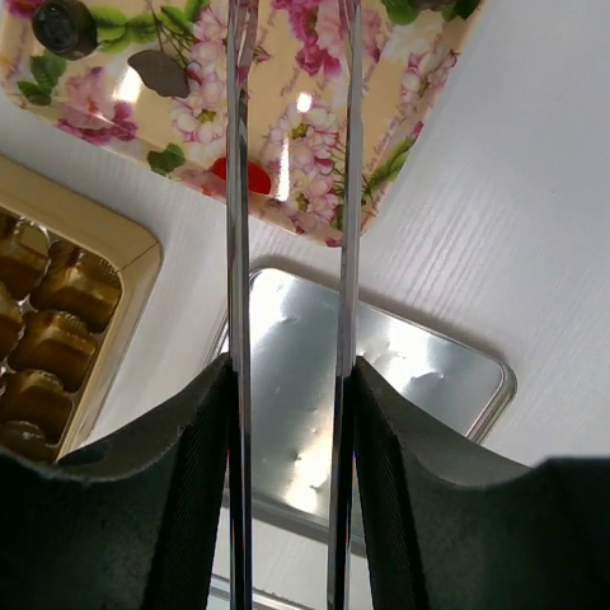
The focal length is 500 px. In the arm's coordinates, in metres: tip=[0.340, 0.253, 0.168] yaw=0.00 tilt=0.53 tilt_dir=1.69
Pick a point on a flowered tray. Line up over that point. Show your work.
Flowered tray: at (97, 98)
Going straight down, the gripper lands at: (314, 248)
Offset right in the image ≈ -0.117 m
Offset up in the image ≈ 0.081 m
Image right, in the arm's axes = (cos(yaw), sin(yaw)) = (cos(0.00), sin(0.00)) = (1.000, 0.000)
Image up, in the arm's axes = (-sin(yaw), cos(yaw)) = (0.000, 1.000)
Move = offset right × image right + offset up × image up = -0.117 × (1.000, 0.000) + 0.081 × (0.000, 1.000) = (-0.117, 0.081) m
Goal = tip + move = (0.340, 0.253) + (-0.117, 0.081) = (0.223, 0.334) m
Length of the move = √((-0.117)² + 0.081²) = 0.142 m
Lined up before the move (within 0.02 m)? 0.142 ≥ 0.02, so no
